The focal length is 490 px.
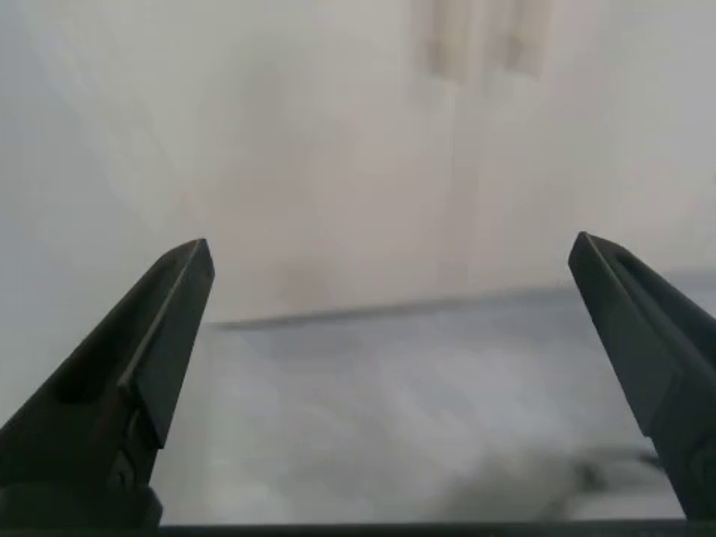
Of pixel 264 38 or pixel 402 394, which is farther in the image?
pixel 402 394

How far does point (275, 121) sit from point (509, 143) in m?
0.282

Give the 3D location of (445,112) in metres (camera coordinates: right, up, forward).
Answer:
(0.098, 0.176, 0.554)

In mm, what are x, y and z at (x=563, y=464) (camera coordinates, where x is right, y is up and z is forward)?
(328, -314, 775)

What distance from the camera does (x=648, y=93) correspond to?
1.847 feet

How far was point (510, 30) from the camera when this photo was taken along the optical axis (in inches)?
19.19

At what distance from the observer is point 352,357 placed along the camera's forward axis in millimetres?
911

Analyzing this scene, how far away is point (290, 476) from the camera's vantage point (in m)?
0.784

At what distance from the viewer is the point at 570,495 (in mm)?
747

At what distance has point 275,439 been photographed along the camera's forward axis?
32.30 inches

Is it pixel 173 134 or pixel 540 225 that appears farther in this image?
pixel 540 225

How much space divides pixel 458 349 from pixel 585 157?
16.51 inches

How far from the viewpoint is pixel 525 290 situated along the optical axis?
841mm

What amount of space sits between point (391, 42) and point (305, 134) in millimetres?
139

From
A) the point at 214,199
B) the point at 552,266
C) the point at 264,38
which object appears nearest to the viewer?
the point at 264,38

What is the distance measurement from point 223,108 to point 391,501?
0.617 metres

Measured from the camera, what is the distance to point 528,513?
737 millimetres

